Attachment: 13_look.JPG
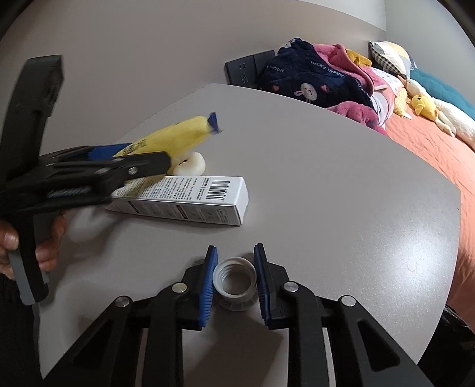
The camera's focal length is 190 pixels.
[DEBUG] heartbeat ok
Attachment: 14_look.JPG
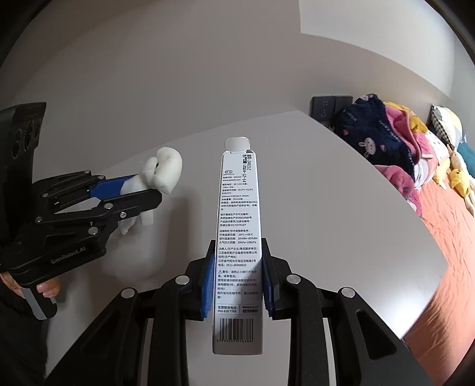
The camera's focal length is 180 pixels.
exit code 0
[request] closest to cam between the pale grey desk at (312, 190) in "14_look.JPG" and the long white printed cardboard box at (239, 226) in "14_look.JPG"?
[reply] the long white printed cardboard box
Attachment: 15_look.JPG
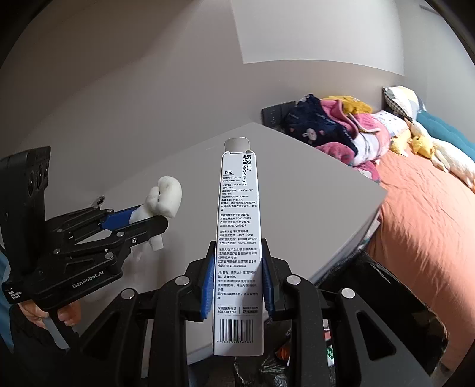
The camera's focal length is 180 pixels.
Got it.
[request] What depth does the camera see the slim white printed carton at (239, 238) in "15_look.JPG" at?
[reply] 10.6 cm
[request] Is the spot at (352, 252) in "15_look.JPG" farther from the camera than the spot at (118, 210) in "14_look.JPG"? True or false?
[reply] true
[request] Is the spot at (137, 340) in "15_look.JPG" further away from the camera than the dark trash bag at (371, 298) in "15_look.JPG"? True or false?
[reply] false
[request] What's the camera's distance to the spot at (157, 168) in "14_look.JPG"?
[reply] 13.7 cm
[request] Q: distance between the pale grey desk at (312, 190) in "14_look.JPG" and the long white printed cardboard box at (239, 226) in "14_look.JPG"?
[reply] 17.6 cm
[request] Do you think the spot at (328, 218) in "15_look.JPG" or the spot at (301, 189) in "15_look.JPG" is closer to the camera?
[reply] the spot at (328, 218) in "15_look.JPG"
